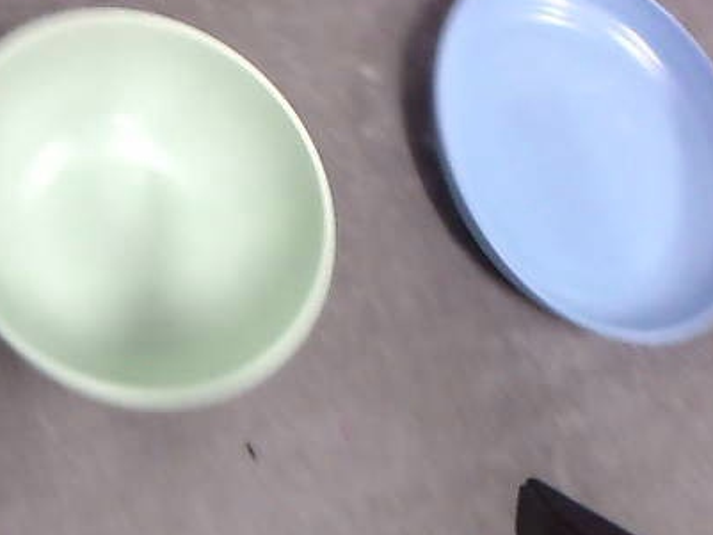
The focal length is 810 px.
Input: By how much, and which way, is the bowl near (136,207) off to the side of the gripper? Tell me briefly.
Output: For the bowl near (136,207): 47 mm left.
Input: How much further along its pointing direction must the tool tip go to reach the level of the bowl near (136,207)? Tell me briefly.
Output: Around 208 mm forward.
Input: the depth at the plate near (598,144)? Tell me briefly.
Output: Its depth is about 430 mm.
Input: quick check: the plate near (598,144) left or right of the tool tip
Tell me briefly.
Output: Right, that's it.
